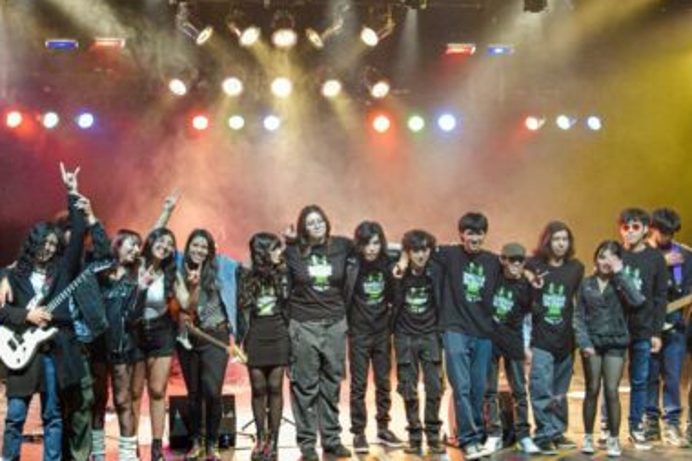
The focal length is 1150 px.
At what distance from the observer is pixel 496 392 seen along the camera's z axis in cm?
1076

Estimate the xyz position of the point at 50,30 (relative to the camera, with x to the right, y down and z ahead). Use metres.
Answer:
(-4.23, -2.86, 16.79)

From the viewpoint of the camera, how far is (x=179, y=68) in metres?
17.8

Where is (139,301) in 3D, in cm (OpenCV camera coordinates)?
(-179, 62, 1006)

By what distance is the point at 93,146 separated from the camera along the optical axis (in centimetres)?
1845

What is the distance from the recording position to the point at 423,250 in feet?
34.7

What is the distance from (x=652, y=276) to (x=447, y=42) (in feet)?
24.7

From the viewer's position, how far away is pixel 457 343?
10.5m

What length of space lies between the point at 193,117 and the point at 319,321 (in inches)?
333

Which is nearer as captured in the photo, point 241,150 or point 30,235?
point 30,235

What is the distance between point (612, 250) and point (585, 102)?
8336 millimetres

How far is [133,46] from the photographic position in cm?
1764

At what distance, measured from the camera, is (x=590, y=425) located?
10486 mm

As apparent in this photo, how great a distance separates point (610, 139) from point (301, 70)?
525 cm

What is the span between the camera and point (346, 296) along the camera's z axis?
10.6 meters

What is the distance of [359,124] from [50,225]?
32.3 feet

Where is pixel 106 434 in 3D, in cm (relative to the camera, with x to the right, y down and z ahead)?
(-252, 215, 1218)

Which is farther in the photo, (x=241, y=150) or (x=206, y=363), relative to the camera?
(x=241, y=150)

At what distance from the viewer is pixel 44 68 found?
17316mm

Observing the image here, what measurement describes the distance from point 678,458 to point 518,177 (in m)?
9.69
